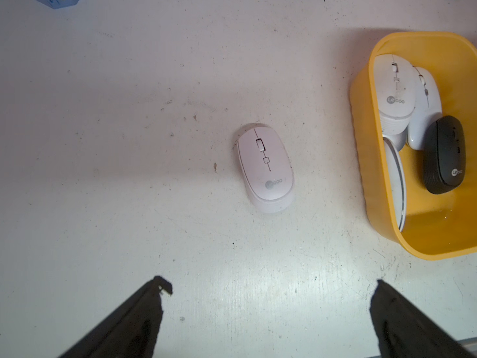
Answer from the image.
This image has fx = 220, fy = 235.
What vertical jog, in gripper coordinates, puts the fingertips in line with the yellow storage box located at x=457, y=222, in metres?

Go 0.106 m down.

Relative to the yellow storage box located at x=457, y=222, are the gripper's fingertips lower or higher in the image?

The gripper's fingertips are lower in the image.

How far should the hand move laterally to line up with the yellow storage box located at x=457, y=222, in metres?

Should be 0.264 m right.

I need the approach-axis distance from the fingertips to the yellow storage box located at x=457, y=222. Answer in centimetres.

17.6 cm along the approach axis.

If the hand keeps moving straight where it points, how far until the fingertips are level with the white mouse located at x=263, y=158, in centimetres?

Still 17.1 cm.

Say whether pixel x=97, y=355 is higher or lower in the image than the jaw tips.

In the image, pixel x=97, y=355 appears lower than the jaw tips.

